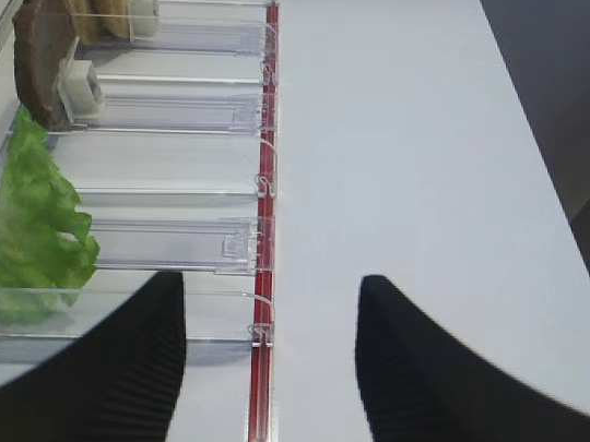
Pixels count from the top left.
For my depth test, please say which of the spot at pixel (20, 75) and the spot at pixel (110, 99) is the farther object.
The spot at pixel (110, 99) is more distant.
How long would a straight line from the spot at pixel (280, 49) to the spot at pixel (110, 99) be (metres)? Round it.
Looks like 0.15 m.
Can you see whether the spot at pixel (175, 144) or the spot at pixel (280, 49) is farther from the camera?
That's the spot at pixel (280, 49).
Which is closest to the camera between the spot at pixel (109, 439) and the spot at pixel (258, 165)?
The spot at pixel (109, 439) is closer to the camera.
So how far away from us is the spot at pixel (275, 305) in this picture (metres)? Round it.
It's 0.32 m away.
